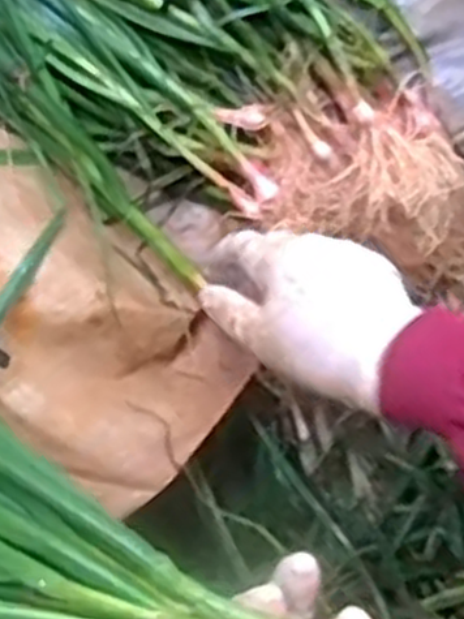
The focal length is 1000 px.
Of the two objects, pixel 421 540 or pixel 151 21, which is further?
pixel 421 540

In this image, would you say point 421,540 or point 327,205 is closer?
point 327,205

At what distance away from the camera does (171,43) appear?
0.623 m

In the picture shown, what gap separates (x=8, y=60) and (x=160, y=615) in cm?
33.9

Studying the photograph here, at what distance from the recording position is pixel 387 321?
0.513 meters

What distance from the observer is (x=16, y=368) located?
0.535 metres

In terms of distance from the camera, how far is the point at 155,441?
22.09 inches

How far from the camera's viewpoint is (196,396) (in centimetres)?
60.2

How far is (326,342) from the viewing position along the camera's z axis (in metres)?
0.500

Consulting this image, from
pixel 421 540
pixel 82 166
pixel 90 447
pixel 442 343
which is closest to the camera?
pixel 442 343

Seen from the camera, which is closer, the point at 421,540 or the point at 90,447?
the point at 90,447

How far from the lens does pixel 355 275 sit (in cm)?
53.8

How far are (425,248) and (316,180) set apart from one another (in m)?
0.075

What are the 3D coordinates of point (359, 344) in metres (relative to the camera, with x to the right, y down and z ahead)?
(0.061, 0.016, 0.500)

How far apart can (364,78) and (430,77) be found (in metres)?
0.063

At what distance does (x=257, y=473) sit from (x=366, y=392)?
8.72 inches

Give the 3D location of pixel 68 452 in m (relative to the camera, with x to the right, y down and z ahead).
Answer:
(-0.087, 0.076, 0.534)

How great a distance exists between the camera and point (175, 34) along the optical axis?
2.006 ft

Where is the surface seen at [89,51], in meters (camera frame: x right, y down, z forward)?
(-0.086, -0.157, 0.593)

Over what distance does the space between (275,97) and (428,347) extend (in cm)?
20.6

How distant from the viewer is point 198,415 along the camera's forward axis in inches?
23.45

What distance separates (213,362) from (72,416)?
0.114 meters

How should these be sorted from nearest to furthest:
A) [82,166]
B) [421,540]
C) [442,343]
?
[442,343]
[82,166]
[421,540]
